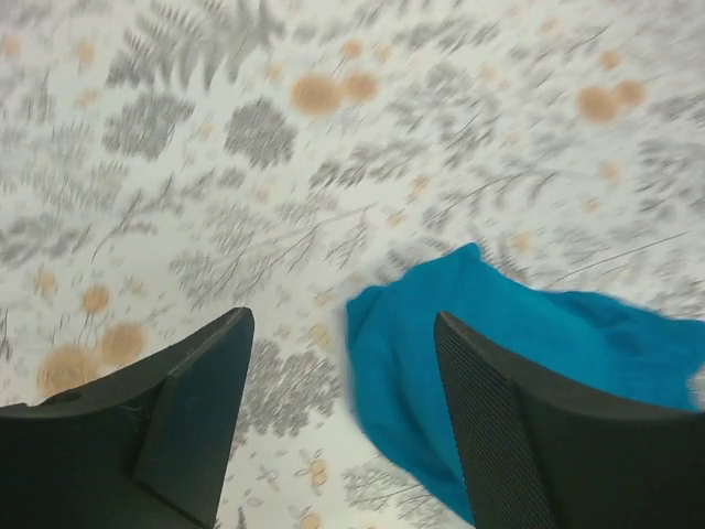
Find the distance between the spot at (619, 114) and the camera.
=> 0.400 m
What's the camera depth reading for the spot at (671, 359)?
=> 0.336 m
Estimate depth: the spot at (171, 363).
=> 0.096 m
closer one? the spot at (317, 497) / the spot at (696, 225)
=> the spot at (317, 497)
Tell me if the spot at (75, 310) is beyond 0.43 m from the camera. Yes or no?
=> no
